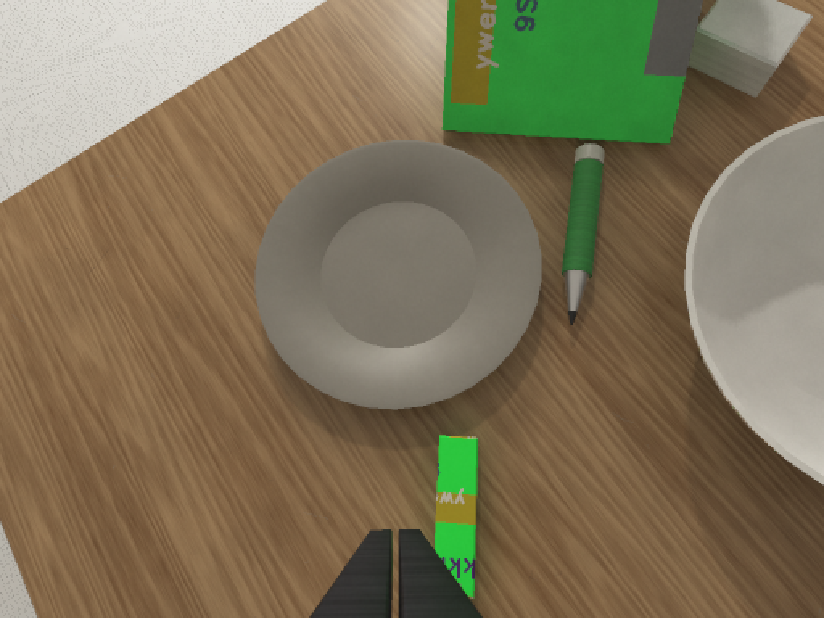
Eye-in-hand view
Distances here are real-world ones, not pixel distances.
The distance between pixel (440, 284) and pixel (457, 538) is 130 mm.
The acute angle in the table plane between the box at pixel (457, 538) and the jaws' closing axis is 86 degrees.
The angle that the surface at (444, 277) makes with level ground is 0 degrees.
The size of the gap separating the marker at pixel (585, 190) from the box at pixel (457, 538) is 75 mm.
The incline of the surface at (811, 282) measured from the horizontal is 0 degrees.
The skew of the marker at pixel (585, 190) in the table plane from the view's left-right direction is 79 degrees.
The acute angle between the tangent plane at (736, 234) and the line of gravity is 43 degrees.
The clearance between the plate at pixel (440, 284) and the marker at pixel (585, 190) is 12 mm.
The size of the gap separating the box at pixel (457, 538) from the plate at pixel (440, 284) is 16 mm.
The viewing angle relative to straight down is 19 degrees.
